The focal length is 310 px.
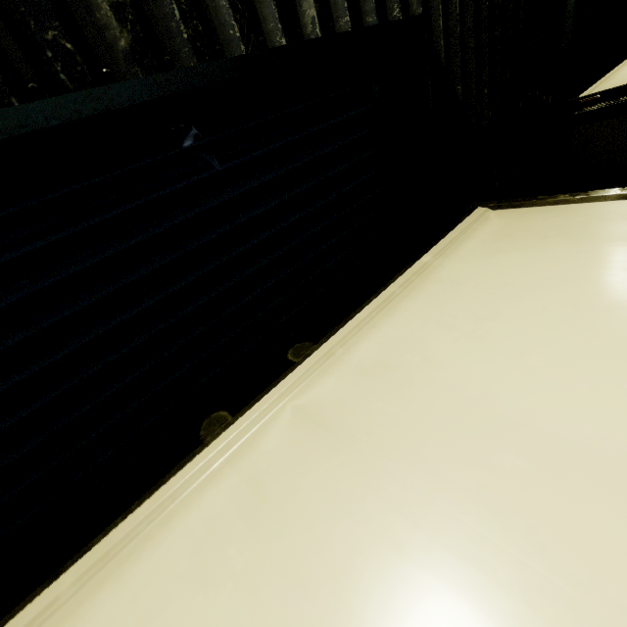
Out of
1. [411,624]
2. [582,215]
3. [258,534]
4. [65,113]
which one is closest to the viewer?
[411,624]

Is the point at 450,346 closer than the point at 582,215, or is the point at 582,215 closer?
the point at 450,346

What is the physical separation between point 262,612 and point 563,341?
79cm

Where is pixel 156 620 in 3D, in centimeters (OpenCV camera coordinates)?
(-26, 52, 53)

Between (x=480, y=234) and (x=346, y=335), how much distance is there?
762 mm

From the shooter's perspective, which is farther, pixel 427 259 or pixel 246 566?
pixel 427 259

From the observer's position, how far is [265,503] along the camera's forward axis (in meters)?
0.64

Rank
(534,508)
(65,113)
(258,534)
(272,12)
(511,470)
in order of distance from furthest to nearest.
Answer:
(272,12)
(65,113)
(258,534)
(511,470)
(534,508)

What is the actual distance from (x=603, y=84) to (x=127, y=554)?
4644 mm

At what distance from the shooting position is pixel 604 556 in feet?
1.33

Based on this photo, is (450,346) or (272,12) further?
(272,12)

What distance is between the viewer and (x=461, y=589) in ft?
1.40

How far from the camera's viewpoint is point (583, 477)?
48cm

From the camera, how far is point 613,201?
3.73 ft

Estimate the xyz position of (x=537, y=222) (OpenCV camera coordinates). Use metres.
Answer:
(0.86, -0.35, 1.20)

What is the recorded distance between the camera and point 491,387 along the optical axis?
67 centimetres

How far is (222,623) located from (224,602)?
1.0 inches

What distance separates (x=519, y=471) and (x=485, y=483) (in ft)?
0.19

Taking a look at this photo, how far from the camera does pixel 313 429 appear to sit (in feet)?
2.46

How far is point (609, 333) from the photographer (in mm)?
680

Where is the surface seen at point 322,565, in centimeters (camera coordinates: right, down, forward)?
(2, 41, 51)

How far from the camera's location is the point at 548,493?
1.58 ft

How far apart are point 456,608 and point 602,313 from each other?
70 centimetres
